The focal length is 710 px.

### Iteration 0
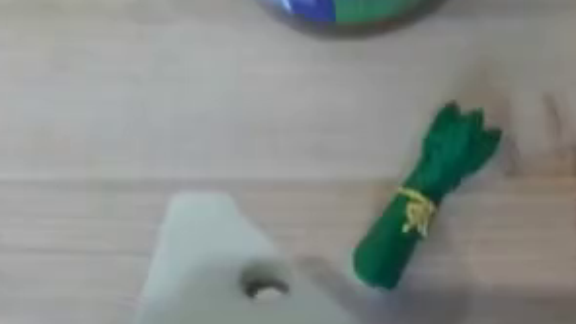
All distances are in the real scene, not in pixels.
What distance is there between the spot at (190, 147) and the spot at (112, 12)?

approximately 9.7cm


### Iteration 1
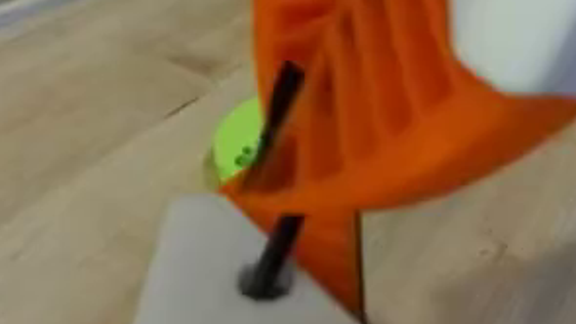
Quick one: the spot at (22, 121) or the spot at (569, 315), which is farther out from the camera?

the spot at (22, 121)

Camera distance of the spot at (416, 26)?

approximately 12.2cm

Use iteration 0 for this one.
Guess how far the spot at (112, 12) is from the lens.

approximately 41.4cm

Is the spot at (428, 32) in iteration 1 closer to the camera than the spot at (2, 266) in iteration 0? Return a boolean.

true


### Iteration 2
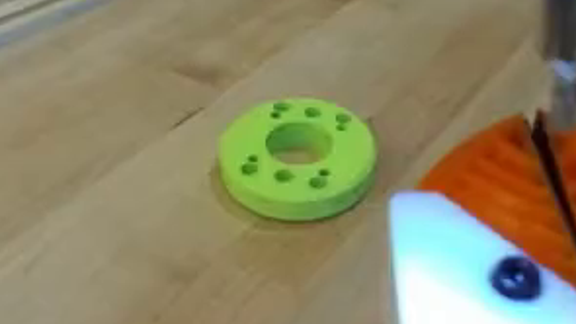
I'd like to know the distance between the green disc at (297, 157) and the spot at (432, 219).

approximately 28.5cm

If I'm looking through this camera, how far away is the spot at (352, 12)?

approximately 54.6cm


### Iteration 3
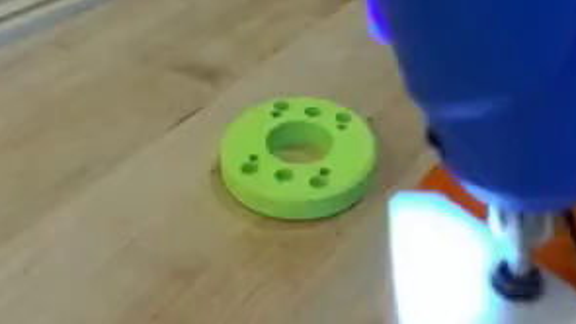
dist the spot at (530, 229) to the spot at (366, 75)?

approximately 37.8cm

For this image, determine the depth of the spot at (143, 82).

approximately 47.9cm

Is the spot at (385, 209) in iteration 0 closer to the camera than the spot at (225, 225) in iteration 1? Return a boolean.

false


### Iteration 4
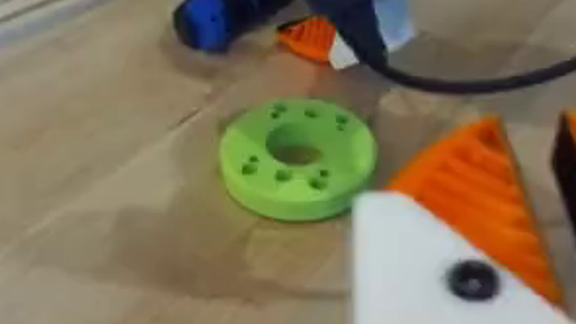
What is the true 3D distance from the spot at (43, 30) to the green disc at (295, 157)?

approximately 23.0cm

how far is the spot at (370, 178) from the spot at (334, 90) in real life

approximately 9.7cm

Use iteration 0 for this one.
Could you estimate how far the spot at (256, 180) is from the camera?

approximately 37.3cm

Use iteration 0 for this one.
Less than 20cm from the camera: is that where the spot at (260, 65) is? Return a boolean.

false

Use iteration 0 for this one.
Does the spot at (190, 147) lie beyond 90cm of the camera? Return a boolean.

false

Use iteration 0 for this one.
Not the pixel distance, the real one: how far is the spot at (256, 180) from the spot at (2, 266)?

approximately 13.5cm

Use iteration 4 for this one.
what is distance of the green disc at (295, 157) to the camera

approximately 41.8cm

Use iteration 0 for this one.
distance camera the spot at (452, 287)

approximately 34.2cm

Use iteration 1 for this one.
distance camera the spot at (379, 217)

approximately 38.5cm

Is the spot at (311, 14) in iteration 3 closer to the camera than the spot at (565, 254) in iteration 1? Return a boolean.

false

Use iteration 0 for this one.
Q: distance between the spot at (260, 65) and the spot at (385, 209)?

approximately 10.6cm

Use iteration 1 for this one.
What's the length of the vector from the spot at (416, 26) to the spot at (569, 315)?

approximately 26.5cm

